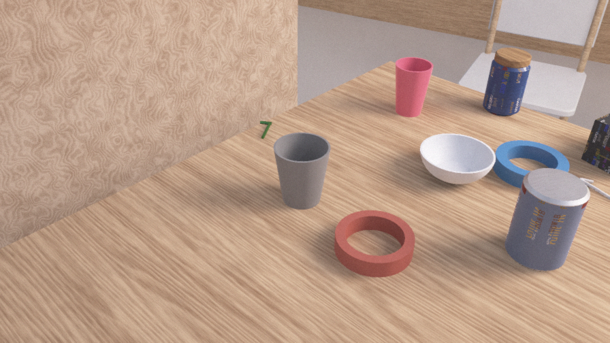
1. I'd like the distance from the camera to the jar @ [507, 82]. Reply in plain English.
Along the camera's viewing axis, the jar @ [507, 82] is 96.0cm out.
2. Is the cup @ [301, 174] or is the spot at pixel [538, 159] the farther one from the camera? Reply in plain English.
Between the cup @ [301, 174] and the spot at pixel [538, 159], the greater distance from the camera belongs to the spot at pixel [538, 159].
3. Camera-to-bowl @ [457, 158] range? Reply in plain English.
The range from the camera to the bowl @ [457, 158] is 87.1cm.
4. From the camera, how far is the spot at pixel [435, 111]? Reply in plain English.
Measured from the camera, the spot at pixel [435, 111] is 101.8cm away.
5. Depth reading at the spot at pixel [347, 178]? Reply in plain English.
Seen from the camera, the spot at pixel [347, 178] lies at a depth of 83.5cm.
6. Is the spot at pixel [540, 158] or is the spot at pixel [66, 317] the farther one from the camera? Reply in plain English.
Measured from the camera, the farther of the spot at pixel [540, 158] and the spot at pixel [66, 317] is the spot at pixel [540, 158].
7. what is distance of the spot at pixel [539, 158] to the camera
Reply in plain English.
The spot at pixel [539, 158] sits 87.6cm from the camera.
